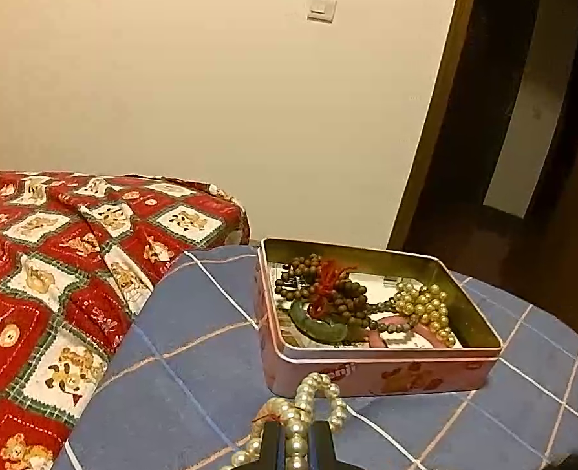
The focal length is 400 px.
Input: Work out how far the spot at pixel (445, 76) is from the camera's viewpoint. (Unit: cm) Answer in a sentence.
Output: The spot at pixel (445, 76) sits 128.6 cm from the camera.
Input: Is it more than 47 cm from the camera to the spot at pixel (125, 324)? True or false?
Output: False.
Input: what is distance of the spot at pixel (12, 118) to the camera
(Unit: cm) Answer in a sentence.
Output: Measured from the camera, the spot at pixel (12, 118) is 144.3 cm away.
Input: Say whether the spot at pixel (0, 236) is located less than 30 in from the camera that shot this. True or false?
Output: True.
